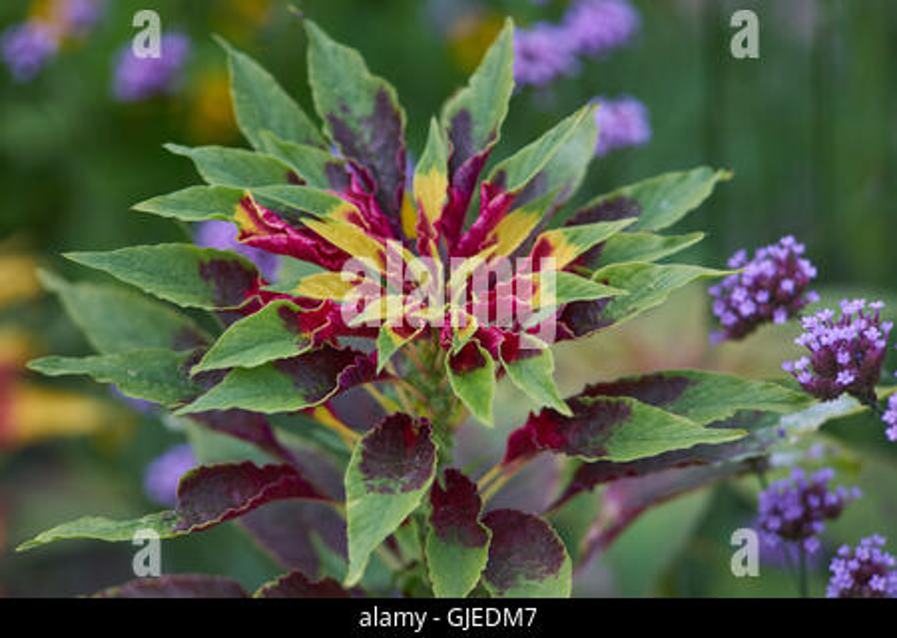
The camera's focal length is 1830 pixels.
Question: What distance is there between the green leaf at (612,431) and the rosette of leaves at (395,339)? Use m. Number only.
Answer: 0.099

